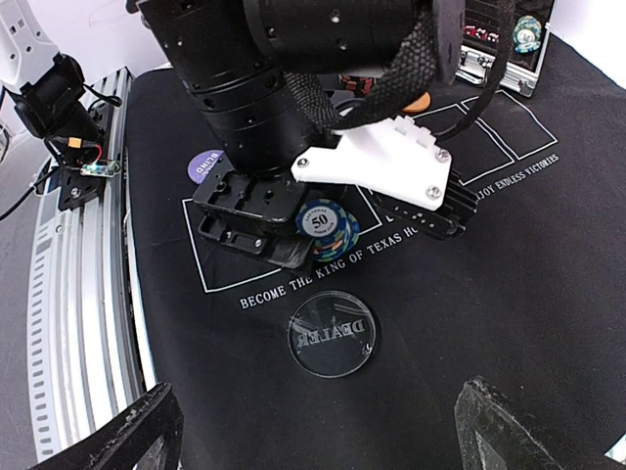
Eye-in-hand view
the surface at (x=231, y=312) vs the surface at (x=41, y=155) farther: The surface at (x=41, y=155)
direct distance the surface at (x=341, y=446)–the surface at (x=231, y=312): 12 cm
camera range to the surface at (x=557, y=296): 21 cm
